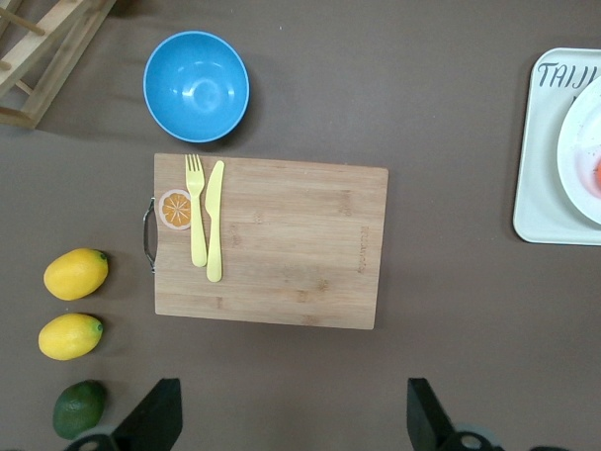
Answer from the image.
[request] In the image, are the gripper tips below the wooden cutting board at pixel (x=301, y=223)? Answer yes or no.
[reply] yes
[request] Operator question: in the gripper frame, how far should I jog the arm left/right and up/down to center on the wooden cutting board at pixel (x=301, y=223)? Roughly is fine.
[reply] left by 2 centimeters, up by 5 centimeters
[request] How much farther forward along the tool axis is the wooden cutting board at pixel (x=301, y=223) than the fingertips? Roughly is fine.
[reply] about 39 centimeters
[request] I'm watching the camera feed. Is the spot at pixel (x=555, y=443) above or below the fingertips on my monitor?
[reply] below
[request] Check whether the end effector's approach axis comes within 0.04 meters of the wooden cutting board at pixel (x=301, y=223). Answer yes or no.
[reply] no
